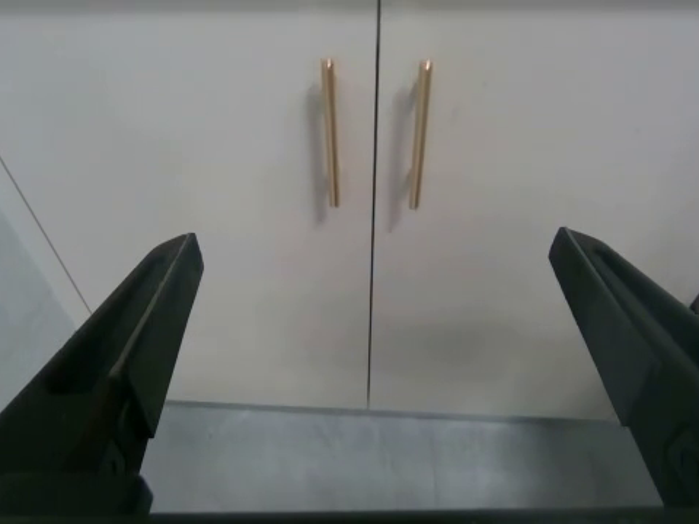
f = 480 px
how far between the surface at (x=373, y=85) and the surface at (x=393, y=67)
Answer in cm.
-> 2.2 centimeters
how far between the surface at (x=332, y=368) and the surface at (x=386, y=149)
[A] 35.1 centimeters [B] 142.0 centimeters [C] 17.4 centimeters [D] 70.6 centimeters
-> [A]
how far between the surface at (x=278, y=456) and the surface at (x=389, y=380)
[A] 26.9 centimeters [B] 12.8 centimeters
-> [A]
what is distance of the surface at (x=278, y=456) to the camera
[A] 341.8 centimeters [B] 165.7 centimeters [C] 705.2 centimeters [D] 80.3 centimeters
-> [D]
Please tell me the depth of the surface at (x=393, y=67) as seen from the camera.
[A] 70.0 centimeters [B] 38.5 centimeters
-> [B]
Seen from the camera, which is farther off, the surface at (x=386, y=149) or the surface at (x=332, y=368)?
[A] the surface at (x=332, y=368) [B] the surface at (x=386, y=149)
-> [A]
